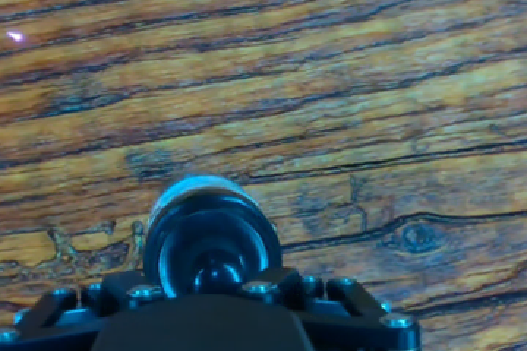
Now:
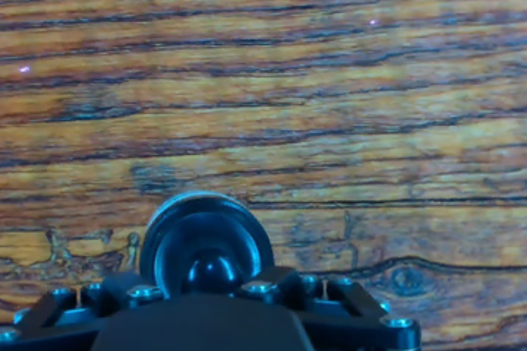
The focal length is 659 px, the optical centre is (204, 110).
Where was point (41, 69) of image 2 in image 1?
[19, 64]
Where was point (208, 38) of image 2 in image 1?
[190, 12]
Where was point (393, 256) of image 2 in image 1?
[402, 214]
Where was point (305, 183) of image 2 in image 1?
[306, 151]
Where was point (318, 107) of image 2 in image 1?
[312, 71]
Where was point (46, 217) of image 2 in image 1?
[45, 215]
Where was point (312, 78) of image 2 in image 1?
[303, 41]
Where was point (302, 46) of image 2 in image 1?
[289, 8]
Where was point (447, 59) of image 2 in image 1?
[442, 4]
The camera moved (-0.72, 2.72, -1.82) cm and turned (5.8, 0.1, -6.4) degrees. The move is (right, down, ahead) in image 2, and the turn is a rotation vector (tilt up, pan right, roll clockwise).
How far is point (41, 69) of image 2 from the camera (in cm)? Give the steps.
In image 1: (19, 64)
Lens distortion: small
With the camera's turn undone = (19, 64) rotated by (-5.8, -0.1, 6.4) degrees = (21, 110)
Parallax in y = 110 − 69 = 41 px
Pixels from centre = 110 − 110 = 0 px
Depth = (focal length × move down − pixels from centre × move ahead) ÷ parallax = (659 × 2.72 − 0 × (-1.82)) ÷ 41 = (1792.48 − 0) ÷ 41 = 1792.48 ÷ 41 = 43.7 cm
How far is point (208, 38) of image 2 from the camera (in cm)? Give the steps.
In image 1: (190, 12)
Lens distortion: small
With the camera's turn undone = (190, 12) rotated by (-5.8, -0.1, 6.4) degrees = (196, 78)
Parallax in y = 78 − 38 = 40 px
Pixels from centre = 78 − 110 = -32 px
Depth = (focal length × move down − pixels from centre × move ahead) ÷ parallax = (659 × 2.72 − (-32) × (-1.82)) ÷ 40 = (1792.48 − 58.24) ÷ 40 = 1734.24 ÷ 40 = 43.4 cm
